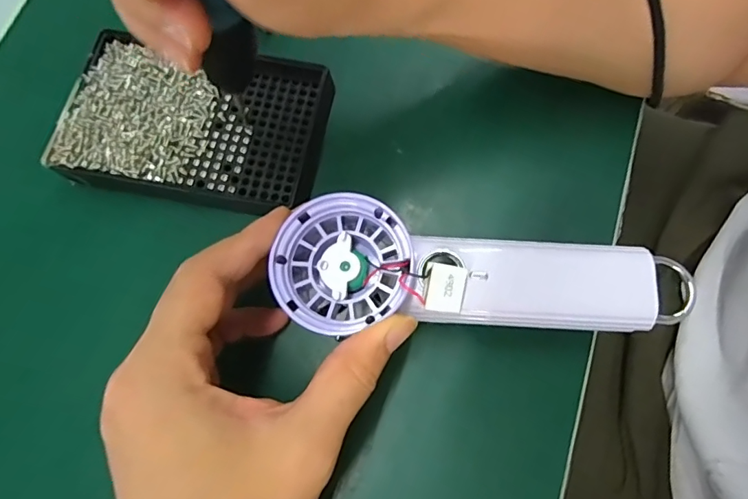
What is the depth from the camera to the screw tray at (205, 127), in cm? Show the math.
Opposite edges: (62, 107), (320, 153)
True size across the view ≈ 14.8 cm
Apparent size = √((320 - 62)² + (153 - 107)²) = 262 px
Focal length ≈ 490 px
Distance = focal length × true size / apparent size = 490 × 14.8 / 262 = 27.7 cm
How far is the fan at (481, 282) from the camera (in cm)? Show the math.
Opposite edges: (268, 268), (686, 268)
True size across the view ≈ 18.9 cm
Apparent size = 686 - 268 = 418 px
Distance = focal length × true size / apparent size = 490 × 18.9 / 418 = 22.2 cm
